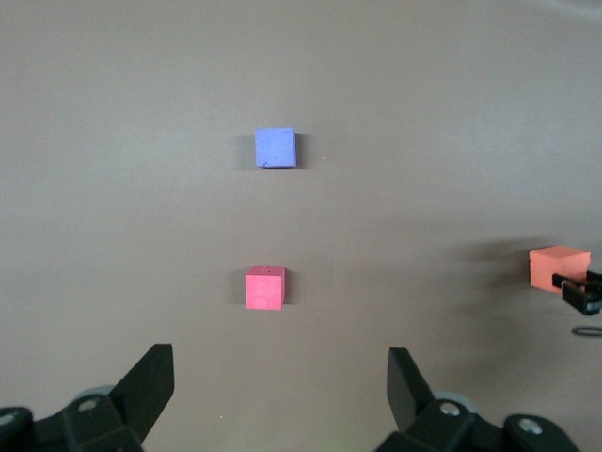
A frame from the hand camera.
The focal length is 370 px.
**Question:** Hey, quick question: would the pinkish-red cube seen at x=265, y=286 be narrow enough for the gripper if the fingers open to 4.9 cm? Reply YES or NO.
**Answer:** NO

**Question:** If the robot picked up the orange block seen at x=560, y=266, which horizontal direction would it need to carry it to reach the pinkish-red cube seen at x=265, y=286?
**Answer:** Left

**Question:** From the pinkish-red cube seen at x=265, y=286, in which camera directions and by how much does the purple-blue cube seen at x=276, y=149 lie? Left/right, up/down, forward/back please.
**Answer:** 2.0 cm to the right, then 22.2 cm up, then 3.2 cm back

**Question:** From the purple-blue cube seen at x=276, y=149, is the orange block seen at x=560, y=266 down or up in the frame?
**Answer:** Down

